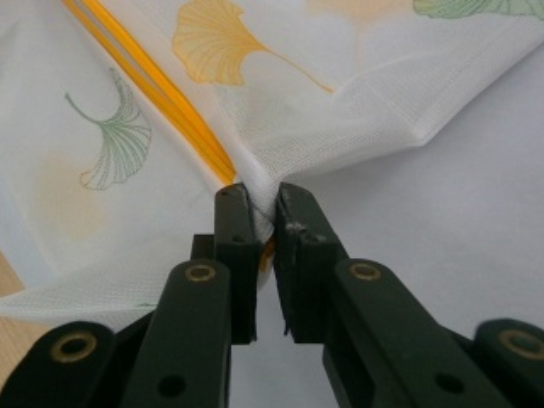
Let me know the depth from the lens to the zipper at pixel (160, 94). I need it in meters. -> Around 0.158 m.
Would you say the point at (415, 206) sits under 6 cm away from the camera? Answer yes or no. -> no
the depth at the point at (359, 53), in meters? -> That's 0.160 m.
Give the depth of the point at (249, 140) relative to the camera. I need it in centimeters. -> The camera is 12.0 cm from the point at (249, 140).
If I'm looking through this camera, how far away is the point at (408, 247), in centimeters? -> Looks like 13.7 cm.
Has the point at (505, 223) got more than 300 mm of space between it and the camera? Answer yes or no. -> no
